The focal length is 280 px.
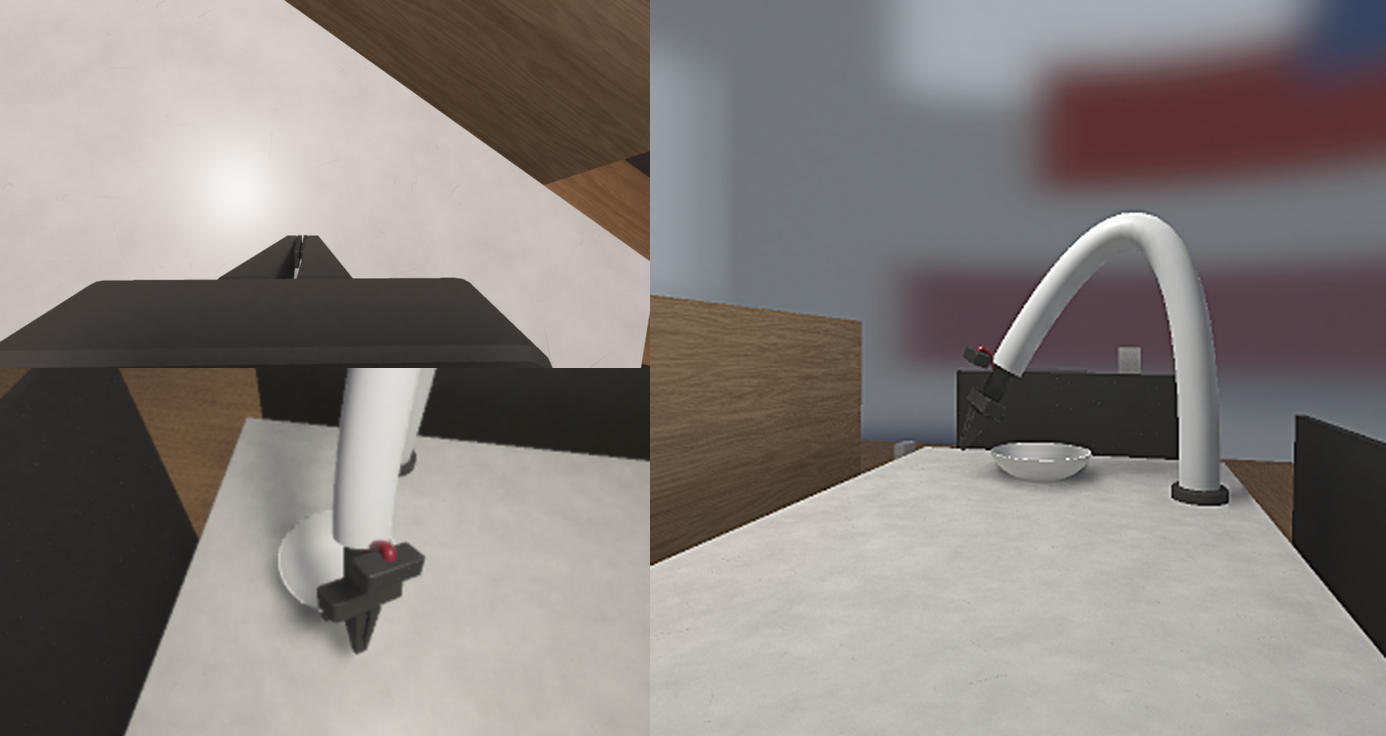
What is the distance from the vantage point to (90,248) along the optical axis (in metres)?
0.182

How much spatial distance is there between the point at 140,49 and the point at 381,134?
0.210 m

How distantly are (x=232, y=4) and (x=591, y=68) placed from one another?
403 millimetres

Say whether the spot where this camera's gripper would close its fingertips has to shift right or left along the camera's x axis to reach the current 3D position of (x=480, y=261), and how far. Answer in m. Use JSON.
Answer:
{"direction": "right", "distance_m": 0.139}

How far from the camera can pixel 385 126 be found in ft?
0.833

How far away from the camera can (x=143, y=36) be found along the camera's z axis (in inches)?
9.20

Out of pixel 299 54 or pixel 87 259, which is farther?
pixel 299 54

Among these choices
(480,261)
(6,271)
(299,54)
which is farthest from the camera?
(299,54)

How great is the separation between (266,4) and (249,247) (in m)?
0.225

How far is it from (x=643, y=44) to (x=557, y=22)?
0.267 feet

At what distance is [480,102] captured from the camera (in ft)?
1.471

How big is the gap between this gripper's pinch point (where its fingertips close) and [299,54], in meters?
0.182

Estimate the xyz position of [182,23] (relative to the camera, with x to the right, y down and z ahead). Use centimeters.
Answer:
(-12.3, -13.8, 24.5)

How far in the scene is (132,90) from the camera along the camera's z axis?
21.8 cm

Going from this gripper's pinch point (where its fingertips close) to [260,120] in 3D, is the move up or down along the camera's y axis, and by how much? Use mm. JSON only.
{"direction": "up", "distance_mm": 84}

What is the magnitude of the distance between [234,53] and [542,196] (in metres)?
0.308

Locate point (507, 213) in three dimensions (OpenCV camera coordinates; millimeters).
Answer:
(161, 26, 252)

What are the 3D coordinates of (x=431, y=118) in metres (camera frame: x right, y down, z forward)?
(0.100, -0.062, 0.267)

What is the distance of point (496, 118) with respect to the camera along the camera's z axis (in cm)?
45.3

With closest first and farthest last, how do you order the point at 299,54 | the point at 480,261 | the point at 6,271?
the point at 6,271 → the point at 480,261 → the point at 299,54

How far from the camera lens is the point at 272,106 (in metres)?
0.238

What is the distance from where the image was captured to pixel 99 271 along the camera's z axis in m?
0.179

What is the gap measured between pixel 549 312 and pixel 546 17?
0.311 m

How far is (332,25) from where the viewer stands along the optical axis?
49.5 centimetres

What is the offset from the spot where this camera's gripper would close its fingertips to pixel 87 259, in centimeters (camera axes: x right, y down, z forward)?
(-13.8, 1.6, 2.2)

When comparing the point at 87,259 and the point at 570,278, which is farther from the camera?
the point at 570,278

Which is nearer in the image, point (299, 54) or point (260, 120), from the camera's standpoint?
point (260, 120)
